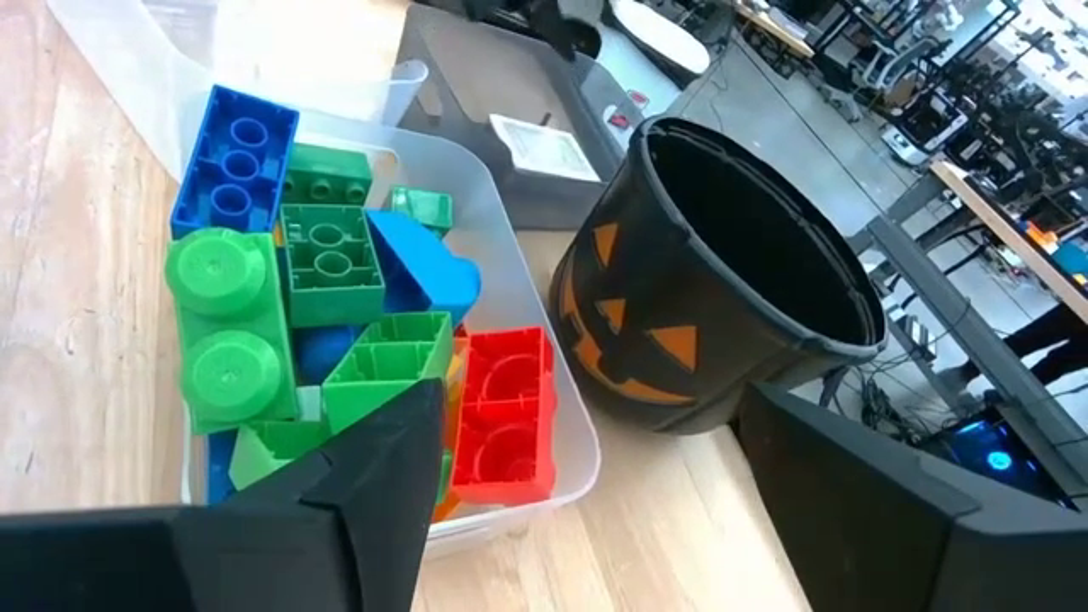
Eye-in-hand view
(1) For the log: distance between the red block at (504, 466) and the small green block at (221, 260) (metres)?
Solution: 0.110 metres
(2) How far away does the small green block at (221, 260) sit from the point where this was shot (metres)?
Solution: 0.166 metres
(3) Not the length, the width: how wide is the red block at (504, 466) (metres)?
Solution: 0.033 metres
